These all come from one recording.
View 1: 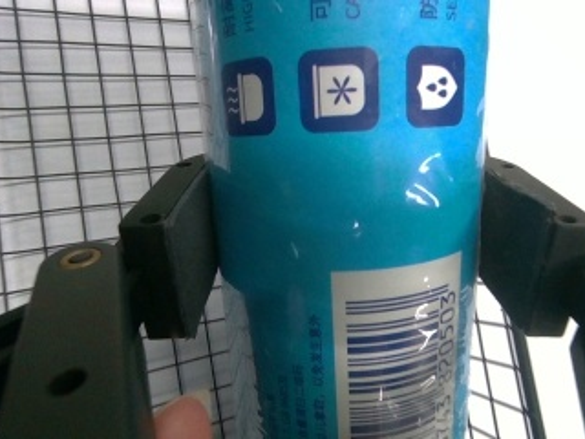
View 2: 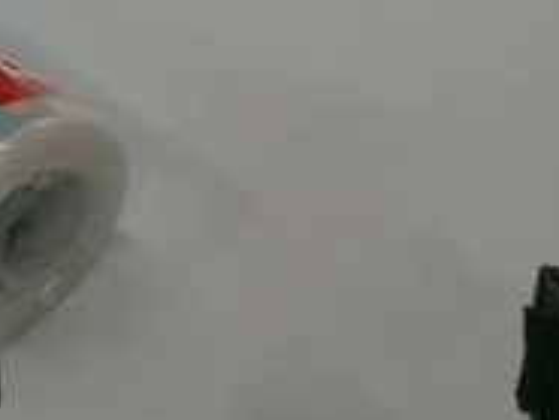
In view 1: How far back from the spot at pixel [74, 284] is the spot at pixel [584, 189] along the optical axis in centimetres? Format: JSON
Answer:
{"estimate_cm": 17.6}
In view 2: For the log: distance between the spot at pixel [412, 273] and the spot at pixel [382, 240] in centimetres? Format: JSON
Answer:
{"estimate_cm": 1.2}
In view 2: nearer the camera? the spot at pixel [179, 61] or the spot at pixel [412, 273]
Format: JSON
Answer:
{"estimate": "spot at pixel [412, 273]"}
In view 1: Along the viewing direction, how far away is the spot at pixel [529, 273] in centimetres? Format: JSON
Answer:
{"estimate_cm": 8.1}
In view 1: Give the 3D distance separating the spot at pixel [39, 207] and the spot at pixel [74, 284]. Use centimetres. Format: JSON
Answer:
{"estimate_cm": 9.5}
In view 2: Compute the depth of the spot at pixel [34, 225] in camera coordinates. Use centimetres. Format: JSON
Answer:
{"estimate_cm": 14.8}
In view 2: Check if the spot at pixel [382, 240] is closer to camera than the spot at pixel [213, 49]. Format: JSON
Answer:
{"estimate": true}
